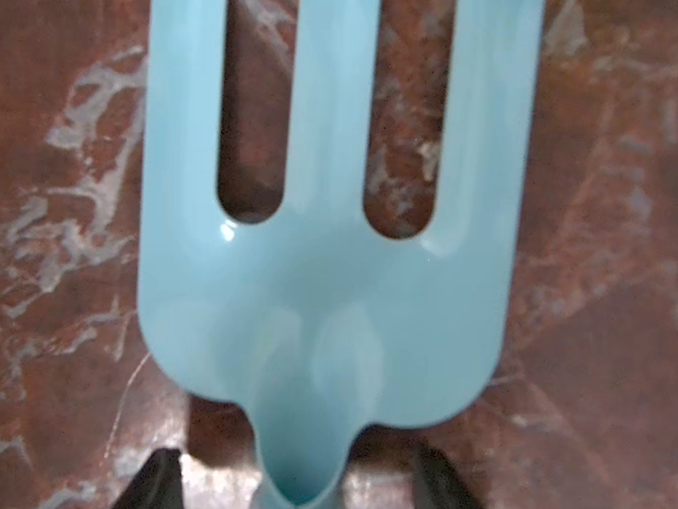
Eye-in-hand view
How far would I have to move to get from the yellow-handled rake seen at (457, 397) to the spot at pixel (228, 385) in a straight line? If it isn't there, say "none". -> none
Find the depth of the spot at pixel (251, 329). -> 8.9 cm
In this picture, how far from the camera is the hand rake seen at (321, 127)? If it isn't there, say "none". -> 8.3 cm
